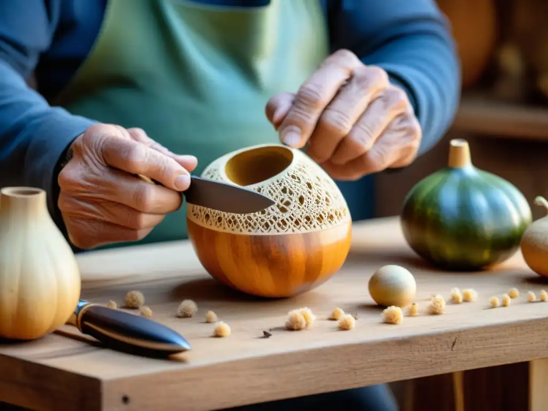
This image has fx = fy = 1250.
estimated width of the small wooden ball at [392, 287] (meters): 0.037
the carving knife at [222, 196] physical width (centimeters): 2.1
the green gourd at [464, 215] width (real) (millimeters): 107
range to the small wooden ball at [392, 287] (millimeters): 954
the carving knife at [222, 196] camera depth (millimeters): 949
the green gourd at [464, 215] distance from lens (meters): 1.041
